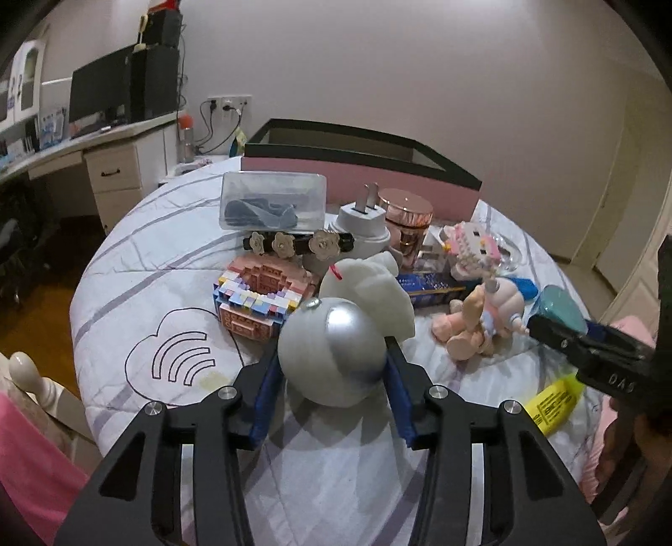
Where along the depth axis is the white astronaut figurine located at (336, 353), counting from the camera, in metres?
0.085 m.
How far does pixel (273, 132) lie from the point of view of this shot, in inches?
15.6 in from the camera.
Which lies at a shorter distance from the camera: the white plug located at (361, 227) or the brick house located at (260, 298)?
I'd say the brick house.
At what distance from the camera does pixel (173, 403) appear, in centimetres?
8.7 cm or so.
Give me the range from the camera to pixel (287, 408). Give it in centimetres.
Roughly 9.8 cm from the viewpoint.
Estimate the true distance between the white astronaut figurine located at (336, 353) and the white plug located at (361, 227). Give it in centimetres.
7.8 cm
